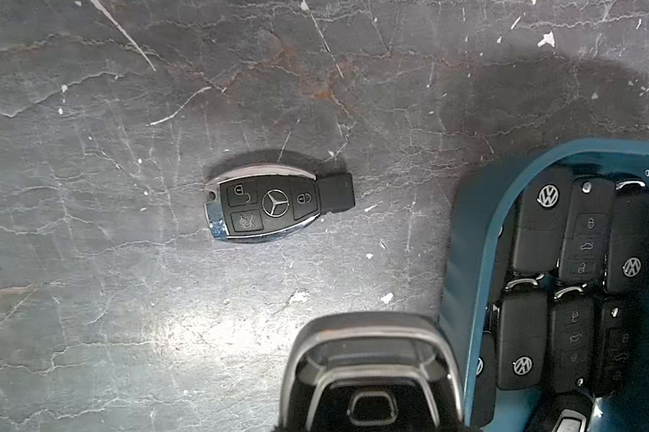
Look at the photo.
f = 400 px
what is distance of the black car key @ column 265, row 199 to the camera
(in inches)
Roughly 7.7 inches.
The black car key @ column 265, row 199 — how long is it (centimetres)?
Roughly 7.2 centimetres.
